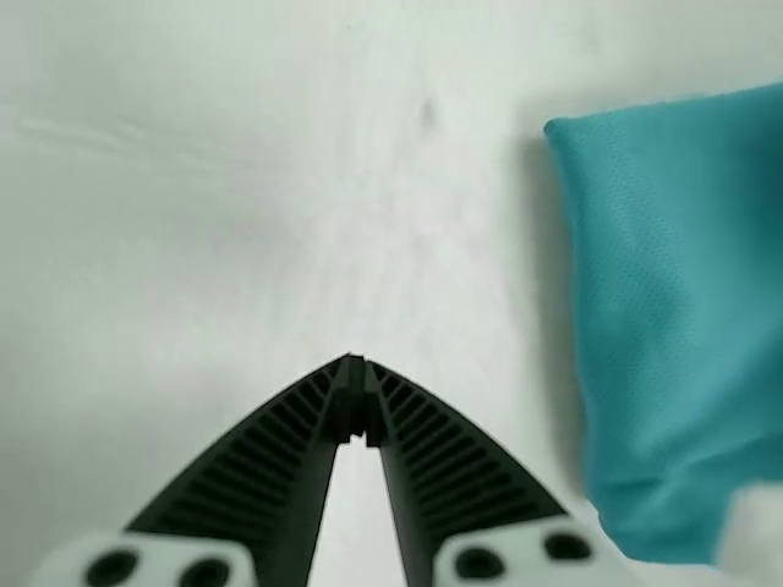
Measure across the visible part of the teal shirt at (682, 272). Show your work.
Real size ~ 14.6 cm
Endpoints: (663, 105), (715, 555)
Size in pixels = sqrt((715 - 663)**2 + (555 - 105)**2) = 453 px
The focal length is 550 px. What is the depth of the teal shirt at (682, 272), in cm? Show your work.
Distance = focal length * real size / size in pixels = 550 * 14.6 / 453 = 17.7 cm
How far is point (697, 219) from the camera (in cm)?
17.2
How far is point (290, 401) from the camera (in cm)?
11.4
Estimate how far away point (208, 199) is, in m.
0.18
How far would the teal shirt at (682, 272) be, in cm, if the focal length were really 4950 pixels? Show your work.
Distance = focal length * real size / size in pixels = 4950 * 14.6 / 453 = 159.5 cm
